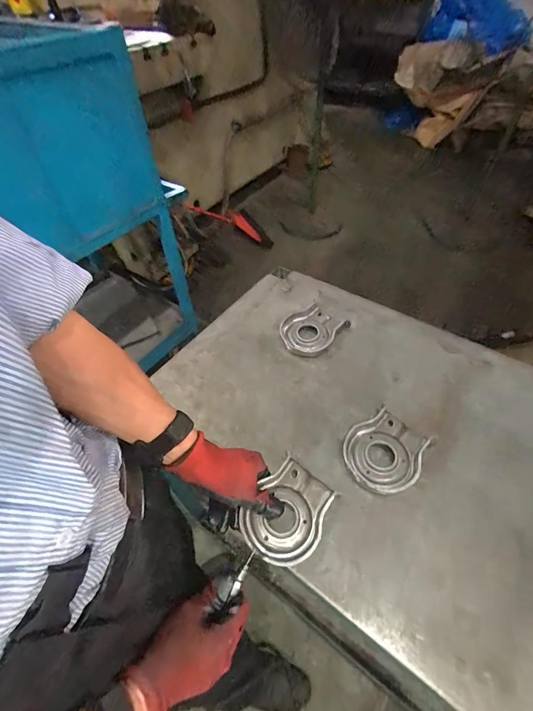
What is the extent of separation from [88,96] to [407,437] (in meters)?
1.141

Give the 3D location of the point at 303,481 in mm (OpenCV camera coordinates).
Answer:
(52, 177, 462)

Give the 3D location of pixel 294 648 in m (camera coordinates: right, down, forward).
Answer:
(0.077, 0.804, 0.906)

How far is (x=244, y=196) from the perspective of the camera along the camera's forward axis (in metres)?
2.368

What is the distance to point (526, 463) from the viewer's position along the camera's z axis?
18.47 inches

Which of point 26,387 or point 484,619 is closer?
point 26,387

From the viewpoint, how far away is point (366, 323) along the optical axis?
2.237 ft

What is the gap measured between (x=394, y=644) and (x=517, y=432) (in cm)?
33.9

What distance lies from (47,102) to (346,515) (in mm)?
1211

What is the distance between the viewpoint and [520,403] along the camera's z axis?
528mm

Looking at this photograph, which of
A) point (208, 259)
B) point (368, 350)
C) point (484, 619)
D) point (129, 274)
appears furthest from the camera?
point (208, 259)

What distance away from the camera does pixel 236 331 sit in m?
0.673

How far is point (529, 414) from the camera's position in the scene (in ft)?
1.689

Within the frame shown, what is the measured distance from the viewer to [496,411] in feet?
1.706

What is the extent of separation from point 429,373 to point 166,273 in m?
1.613

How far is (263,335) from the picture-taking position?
66.0cm

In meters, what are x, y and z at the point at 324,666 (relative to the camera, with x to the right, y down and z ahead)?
(0.154, 0.826, 0.878)

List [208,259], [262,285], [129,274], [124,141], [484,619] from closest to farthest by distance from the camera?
[484,619] → [262,285] → [124,141] → [129,274] → [208,259]

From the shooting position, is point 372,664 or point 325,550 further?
point 372,664

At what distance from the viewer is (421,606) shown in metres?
0.379

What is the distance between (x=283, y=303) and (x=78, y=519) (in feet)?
1.871

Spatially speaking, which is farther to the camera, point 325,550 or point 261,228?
point 261,228

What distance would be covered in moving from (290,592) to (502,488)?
674 mm
